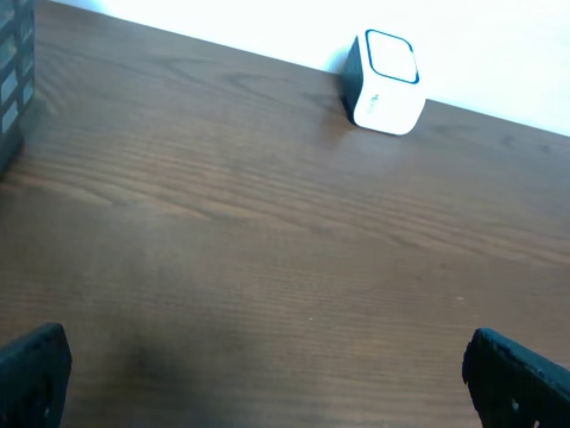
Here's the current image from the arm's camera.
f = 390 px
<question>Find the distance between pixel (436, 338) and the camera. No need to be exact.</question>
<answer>29 cm</answer>
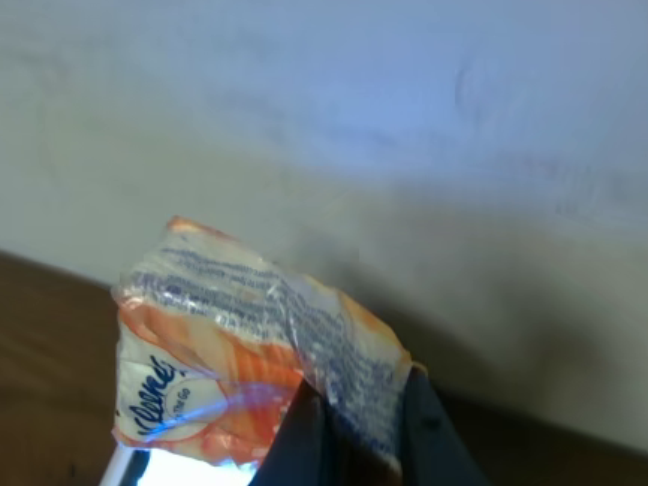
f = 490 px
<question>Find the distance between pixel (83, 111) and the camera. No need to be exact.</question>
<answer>20 cm</answer>
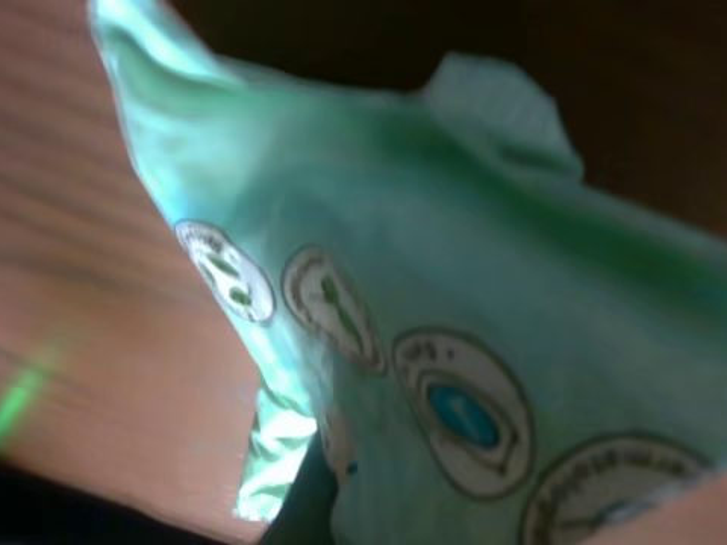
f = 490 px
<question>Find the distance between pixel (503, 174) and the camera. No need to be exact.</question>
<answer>6 cm</answer>
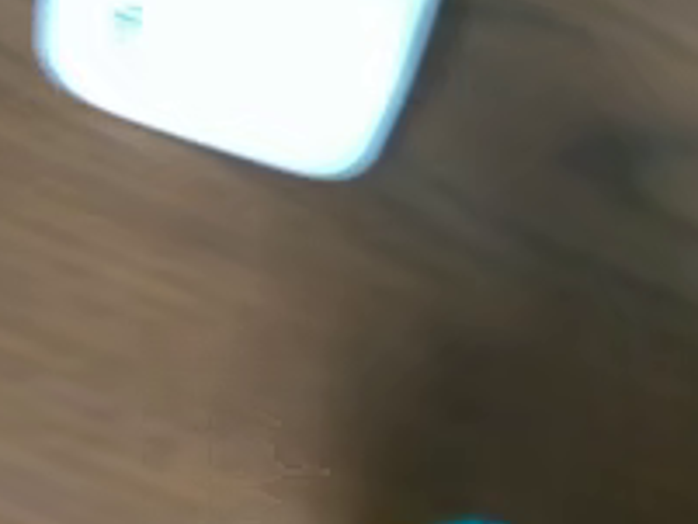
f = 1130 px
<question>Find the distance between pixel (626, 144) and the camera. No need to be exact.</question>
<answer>34 cm</answer>
